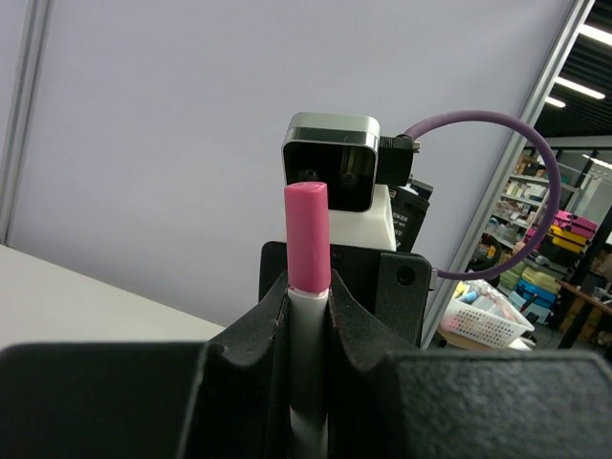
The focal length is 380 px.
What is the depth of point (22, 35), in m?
0.755
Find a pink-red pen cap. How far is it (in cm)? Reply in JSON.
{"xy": [307, 214], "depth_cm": 10.9}
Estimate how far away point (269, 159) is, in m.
0.816
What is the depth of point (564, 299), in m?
4.137
